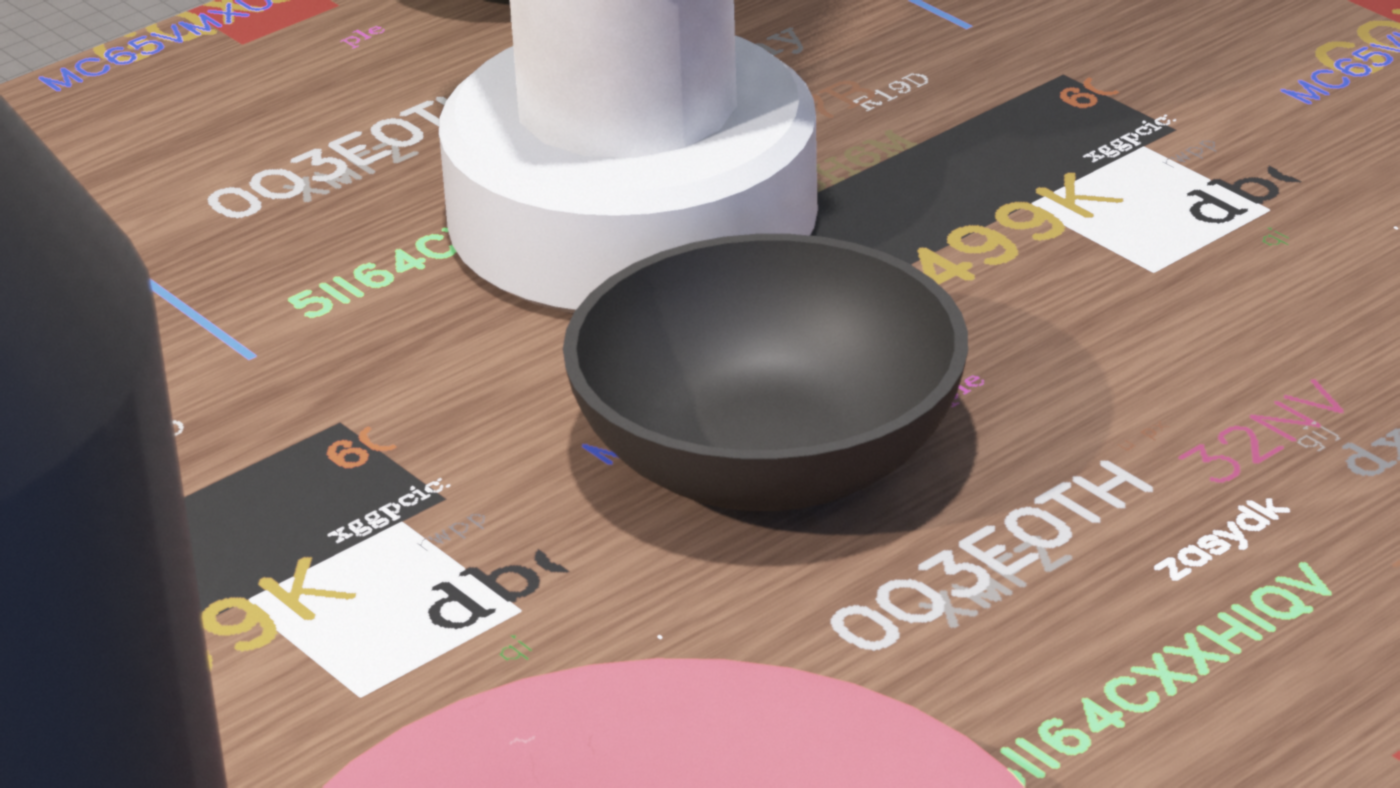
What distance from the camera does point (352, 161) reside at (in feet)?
2.823

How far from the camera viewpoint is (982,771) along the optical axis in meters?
0.632

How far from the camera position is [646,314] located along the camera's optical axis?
29.93 inches

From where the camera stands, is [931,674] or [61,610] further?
[931,674]

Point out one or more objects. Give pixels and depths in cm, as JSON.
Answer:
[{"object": "bowl", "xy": [766, 367], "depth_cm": 76.6}]

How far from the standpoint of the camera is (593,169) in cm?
78.4

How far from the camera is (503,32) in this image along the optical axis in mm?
915

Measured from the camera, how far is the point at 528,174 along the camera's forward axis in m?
0.783

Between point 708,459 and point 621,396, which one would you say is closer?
point 708,459

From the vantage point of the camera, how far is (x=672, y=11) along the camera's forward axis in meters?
0.770

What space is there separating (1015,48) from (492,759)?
12.82 inches

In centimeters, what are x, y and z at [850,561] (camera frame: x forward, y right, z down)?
(71.4, 3.2, 3.6)

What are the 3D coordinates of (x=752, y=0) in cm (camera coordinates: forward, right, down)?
(92.6, 1.5, -10.9)

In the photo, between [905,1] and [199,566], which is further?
[905,1]

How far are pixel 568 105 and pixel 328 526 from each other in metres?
0.121

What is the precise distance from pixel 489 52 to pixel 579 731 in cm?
30.2

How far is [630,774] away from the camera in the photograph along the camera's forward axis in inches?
25.46

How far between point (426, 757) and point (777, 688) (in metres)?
0.070
